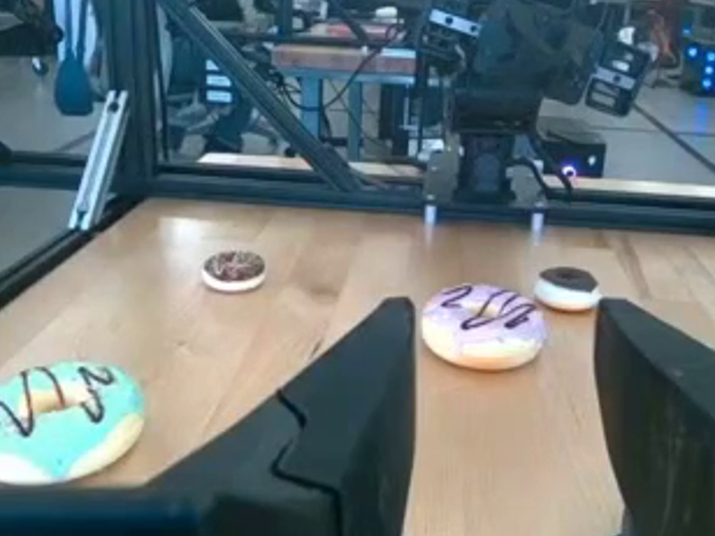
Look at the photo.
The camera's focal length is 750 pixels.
Query: Which of these two is further from the camera: the point at (29, 300), the point at (593, 247)?
Result: The point at (593, 247).
Query: Which is nearer to the camera, would you say: the point at (163, 247) or the point at (674, 147)?
Result: Closer: the point at (163, 247)
Query: how far away is the point at (29, 300) from the point at (674, 147)
Result: ~3448 millimeters
Query: What's the distance to the point at (713, 400) from the camera position?
Result: 71 millimeters from the camera.
Query: Guess how far the point at (451, 131) is from the lens.
Result: 726 millimeters or so.
Query: depth from camera for the point at (555, 193)
Result: Maybe 777 millimeters.
